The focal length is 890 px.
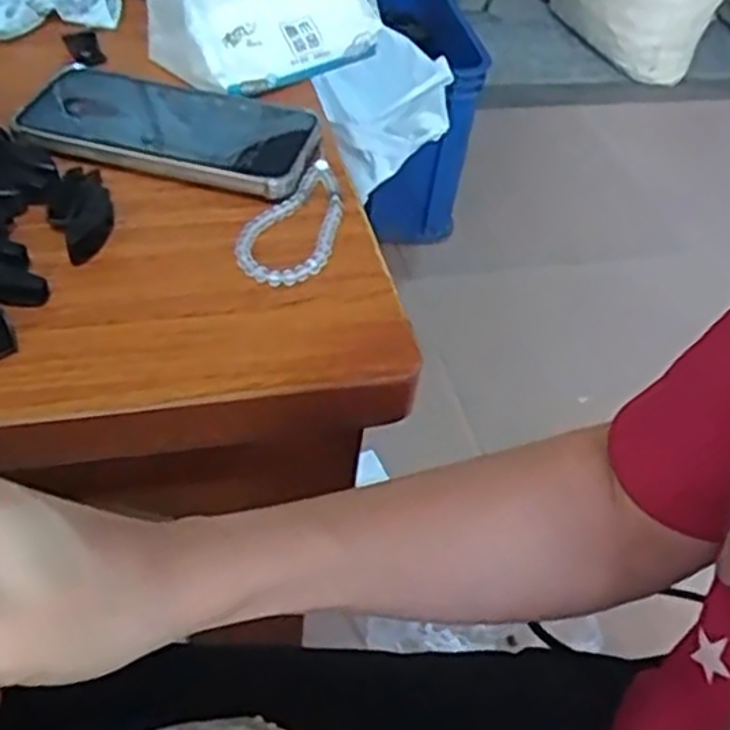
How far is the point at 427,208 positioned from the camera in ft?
4.552

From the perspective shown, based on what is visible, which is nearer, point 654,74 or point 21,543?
point 21,543

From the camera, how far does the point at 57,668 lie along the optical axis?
249 millimetres

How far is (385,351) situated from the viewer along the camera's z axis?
41.3cm

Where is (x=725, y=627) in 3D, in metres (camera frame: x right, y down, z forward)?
(0.131, 0.096, 0.330)

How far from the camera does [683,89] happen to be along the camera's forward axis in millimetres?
1914

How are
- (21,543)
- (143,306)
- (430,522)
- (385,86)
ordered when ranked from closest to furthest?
(21,543)
(430,522)
(143,306)
(385,86)

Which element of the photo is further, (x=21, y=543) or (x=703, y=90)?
(x=703, y=90)

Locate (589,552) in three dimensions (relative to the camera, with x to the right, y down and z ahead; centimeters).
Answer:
(8.7, 7.3, 34.8)

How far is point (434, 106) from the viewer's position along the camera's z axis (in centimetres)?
94.5

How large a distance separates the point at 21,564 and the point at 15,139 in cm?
30.8

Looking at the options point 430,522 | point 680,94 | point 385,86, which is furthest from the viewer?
point 680,94

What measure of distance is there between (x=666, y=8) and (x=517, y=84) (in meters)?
0.346

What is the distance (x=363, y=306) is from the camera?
43.7cm

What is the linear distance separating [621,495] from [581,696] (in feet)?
0.449

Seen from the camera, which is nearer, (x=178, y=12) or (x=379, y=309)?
(x=379, y=309)

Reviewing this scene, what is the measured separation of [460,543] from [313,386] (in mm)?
105

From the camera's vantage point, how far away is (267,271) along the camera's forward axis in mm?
441

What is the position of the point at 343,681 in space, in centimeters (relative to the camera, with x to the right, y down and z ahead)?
(-1.1, 15.1, 42.0)

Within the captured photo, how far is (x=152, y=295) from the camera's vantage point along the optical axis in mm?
432

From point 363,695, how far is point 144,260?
240 mm

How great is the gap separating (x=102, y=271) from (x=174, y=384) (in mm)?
89

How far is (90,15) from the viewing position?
0.609 m
